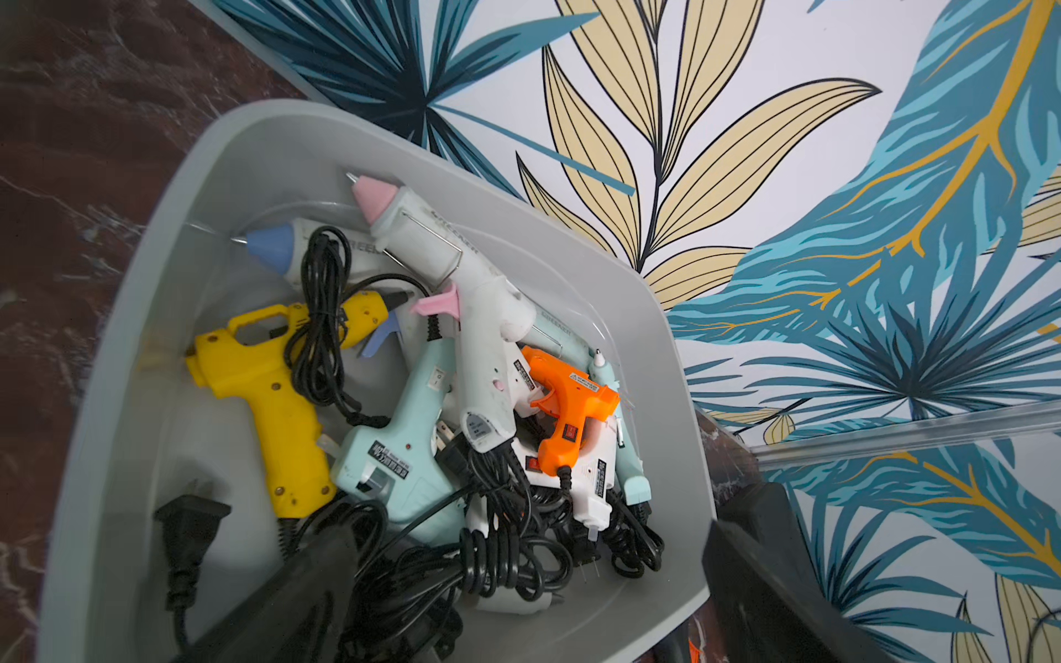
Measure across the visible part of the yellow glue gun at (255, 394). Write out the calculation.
Physical size ~ 10.5 cm
Edges: (243, 314), (274, 511)
Size in the image = sqrt((274 - 243)**2 + (511 - 314)**2) = 199 px
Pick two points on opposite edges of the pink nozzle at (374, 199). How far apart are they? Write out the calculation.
Physical size ~ 2.8 cm
Edges: (354, 184), (386, 208)
Size in the image = sqrt((386 - 354)**2 + (208 - 184)**2) = 40 px
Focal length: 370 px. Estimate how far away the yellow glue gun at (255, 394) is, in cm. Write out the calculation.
Depth = focal length * physical size / size in the image = 370 * 10.5 / 199 = 19.5 cm
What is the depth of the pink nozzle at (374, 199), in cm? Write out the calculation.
Depth = focal length * physical size / size in the image = 370 * 2.8 / 40 = 25.9 cm
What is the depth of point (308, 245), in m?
0.24
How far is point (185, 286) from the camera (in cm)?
18.2
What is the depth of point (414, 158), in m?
0.27
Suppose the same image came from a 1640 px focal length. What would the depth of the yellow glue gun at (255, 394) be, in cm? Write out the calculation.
Depth = focal length * physical size / size in the image = 1640 * 10.5 / 199 = 86.5 cm
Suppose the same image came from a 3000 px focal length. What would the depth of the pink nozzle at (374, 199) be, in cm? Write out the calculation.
Depth = focal length * physical size / size in the image = 3000 * 2.8 / 40 = 210.0 cm
